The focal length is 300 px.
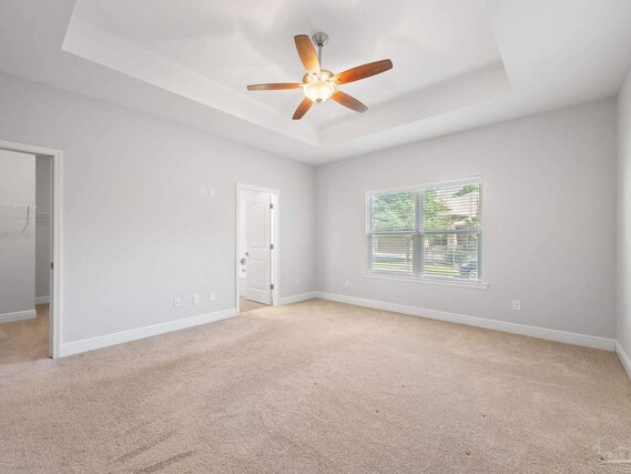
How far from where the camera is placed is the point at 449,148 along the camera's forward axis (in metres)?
4.55

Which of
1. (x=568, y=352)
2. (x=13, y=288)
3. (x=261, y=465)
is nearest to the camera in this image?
(x=261, y=465)

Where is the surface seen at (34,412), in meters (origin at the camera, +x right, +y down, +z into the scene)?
(-1.96, 1.22, 2.03)

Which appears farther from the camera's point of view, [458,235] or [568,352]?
[458,235]

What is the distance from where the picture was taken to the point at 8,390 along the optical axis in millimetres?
2307

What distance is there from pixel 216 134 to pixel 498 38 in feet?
11.4

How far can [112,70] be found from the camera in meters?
2.70

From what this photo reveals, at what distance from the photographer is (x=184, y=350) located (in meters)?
3.26

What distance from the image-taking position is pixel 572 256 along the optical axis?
3.67 meters

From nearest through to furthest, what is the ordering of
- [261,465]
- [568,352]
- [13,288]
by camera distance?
1. [261,465]
2. [568,352]
3. [13,288]

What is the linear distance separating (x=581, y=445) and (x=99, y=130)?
16.0 ft

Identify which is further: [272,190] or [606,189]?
[272,190]

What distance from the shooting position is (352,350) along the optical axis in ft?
11.0

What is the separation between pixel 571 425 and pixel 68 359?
424 cm

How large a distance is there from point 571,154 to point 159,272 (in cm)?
514

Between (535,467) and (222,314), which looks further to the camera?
(222,314)

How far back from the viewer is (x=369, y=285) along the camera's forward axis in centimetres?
541

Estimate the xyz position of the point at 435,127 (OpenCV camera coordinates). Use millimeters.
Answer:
(1612, -1487, 4217)

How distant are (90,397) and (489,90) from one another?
15.5ft

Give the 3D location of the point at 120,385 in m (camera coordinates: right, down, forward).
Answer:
(-1.61, 1.23, 2.43)

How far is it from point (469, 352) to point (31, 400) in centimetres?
394

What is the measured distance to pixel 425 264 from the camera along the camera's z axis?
15.9 ft

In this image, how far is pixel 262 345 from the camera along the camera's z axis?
3.45 m
